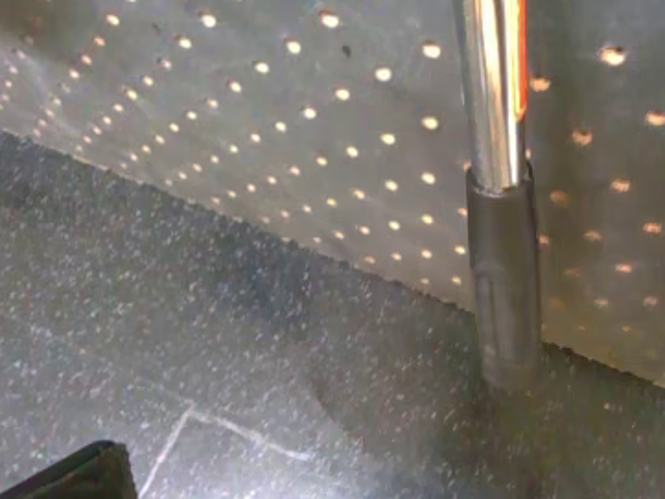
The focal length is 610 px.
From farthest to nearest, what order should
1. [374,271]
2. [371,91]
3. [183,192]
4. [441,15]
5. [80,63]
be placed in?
1. [183,192]
2. [374,271]
3. [80,63]
4. [371,91]
5. [441,15]

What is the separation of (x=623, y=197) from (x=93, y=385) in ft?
0.768

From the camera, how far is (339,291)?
0.885ft

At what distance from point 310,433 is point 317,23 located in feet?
0.543

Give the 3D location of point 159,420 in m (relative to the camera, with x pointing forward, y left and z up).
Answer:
(0.267, 0.073, -0.073)

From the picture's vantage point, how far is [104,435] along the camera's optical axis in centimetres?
27.0

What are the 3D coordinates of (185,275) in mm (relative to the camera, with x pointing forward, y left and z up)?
(289, 66, -12)

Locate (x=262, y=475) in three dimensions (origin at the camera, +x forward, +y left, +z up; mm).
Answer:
(249, 28, -92)

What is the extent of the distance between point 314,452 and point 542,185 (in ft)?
0.489

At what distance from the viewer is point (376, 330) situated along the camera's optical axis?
26.0 centimetres

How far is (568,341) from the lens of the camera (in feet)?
0.763

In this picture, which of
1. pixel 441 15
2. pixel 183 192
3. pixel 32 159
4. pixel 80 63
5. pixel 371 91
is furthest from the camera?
pixel 32 159

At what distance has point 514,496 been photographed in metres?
0.225

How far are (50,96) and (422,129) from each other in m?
0.179

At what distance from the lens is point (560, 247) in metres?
0.179

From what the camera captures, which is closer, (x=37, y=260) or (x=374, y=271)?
(x=374, y=271)

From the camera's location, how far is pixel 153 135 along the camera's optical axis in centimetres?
25.6

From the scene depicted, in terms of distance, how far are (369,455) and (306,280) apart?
0.266 ft

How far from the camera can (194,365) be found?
272mm

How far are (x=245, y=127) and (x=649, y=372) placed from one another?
0.177 meters

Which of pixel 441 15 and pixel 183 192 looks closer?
pixel 441 15

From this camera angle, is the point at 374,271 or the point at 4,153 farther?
the point at 4,153

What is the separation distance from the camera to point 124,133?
0.268 metres
